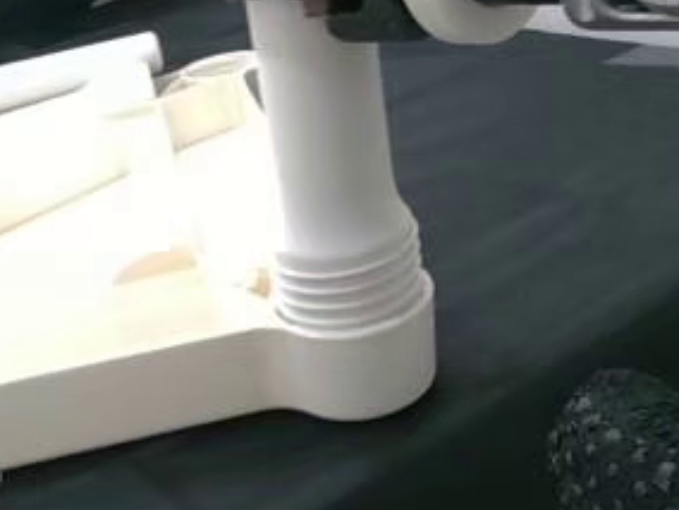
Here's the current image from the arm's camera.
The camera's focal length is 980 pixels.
further back: the spot at x=137, y=135 or the spot at x=491, y=453: spot at x=137, y=135
the socket @ x=362, y=372 z distance from camera (centimeters): 30.4
estimated 3D distance, the spot at x=331, y=480 to the socket @ x=362, y=372 (centimeters): 3.5
the spot at x=347, y=278 depth (centimeters): 29.3
range to the spot at x=156, y=439 (centimeters): 32.8
straight-line distance the spot at x=347, y=278 to the spot at x=285, y=448 (centimeters): 6.5
